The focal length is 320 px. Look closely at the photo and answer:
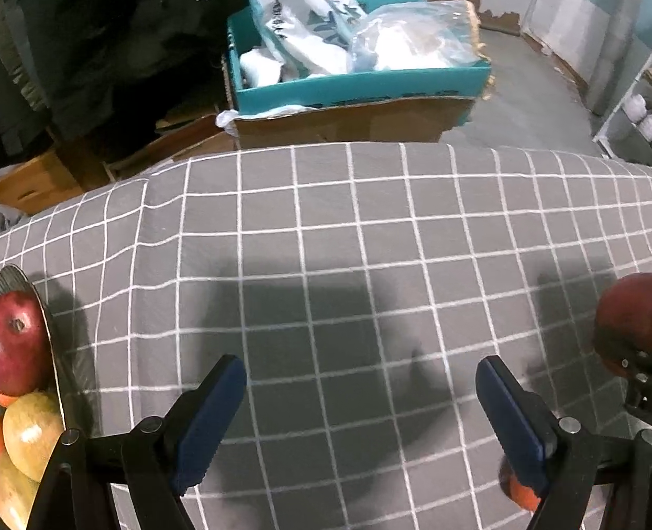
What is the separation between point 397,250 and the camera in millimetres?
214

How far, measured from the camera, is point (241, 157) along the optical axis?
223 millimetres

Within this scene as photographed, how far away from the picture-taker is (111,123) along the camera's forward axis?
50.6 cm

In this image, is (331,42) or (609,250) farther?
(331,42)

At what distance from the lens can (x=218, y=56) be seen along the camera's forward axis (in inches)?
15.95

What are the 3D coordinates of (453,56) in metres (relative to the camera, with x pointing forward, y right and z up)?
(0.349, 0.167, 0.290)

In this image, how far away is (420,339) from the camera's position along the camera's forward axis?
0.193 metres

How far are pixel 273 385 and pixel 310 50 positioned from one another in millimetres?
389

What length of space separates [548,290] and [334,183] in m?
0.185

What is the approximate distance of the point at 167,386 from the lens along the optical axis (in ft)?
0.525

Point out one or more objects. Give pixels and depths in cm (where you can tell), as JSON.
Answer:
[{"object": "cloth", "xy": [362, 241], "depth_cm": 21.5}, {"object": "apple", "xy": [642, 317]}]

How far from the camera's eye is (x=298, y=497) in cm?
14.6

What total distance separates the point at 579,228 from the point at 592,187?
53 mm

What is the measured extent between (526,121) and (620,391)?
3.171 feet

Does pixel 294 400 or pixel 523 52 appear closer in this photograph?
pixel 294 400

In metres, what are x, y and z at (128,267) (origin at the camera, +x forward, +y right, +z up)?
(0.192, -0.137, -0.001)

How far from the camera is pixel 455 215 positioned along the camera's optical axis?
0.223 metres
